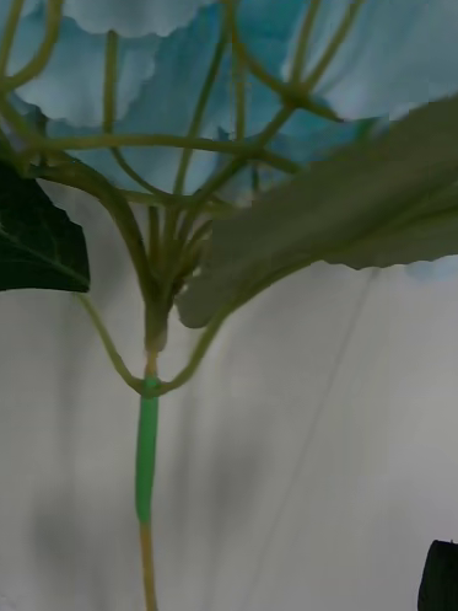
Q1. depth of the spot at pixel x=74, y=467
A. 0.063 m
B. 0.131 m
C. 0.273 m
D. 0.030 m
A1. B.

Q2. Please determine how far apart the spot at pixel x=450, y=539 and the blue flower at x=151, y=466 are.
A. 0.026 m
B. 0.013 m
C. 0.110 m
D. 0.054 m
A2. C.

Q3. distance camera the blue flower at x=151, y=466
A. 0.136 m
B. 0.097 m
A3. A.

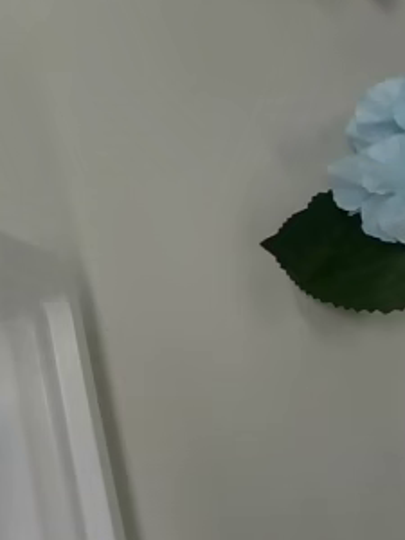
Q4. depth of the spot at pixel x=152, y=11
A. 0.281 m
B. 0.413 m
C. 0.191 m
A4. B.

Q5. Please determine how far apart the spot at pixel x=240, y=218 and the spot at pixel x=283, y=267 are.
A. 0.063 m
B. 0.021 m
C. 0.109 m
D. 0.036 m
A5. D.

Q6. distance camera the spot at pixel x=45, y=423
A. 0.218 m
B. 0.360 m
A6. B.

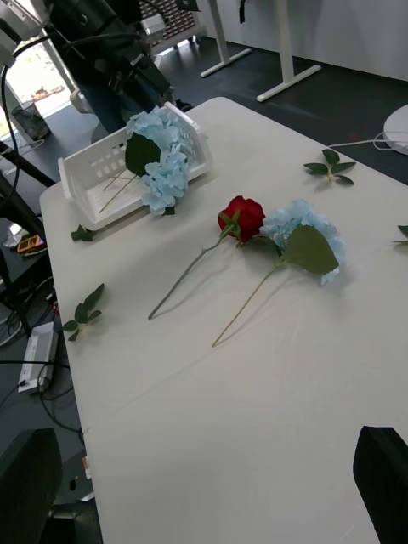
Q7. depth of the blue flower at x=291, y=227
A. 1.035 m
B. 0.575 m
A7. B.

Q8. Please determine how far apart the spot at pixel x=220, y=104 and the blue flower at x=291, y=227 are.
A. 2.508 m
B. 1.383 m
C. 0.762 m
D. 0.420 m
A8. C.

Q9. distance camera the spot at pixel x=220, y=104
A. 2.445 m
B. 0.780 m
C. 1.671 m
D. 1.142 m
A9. D.

